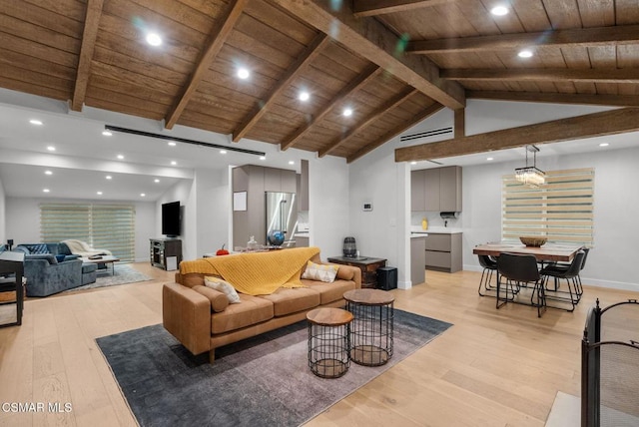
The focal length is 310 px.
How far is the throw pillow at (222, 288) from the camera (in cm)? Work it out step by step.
Edges: (204, 276), (240, 301)
Actual size ~ 44.8 cm
Apparent size = sqrt((240 - 204)**2 + (301 - 276)**2) = 44 px
Distance = focal length * actual size / apparent size = 310 * 44.8 / 44 = 315.6 cm
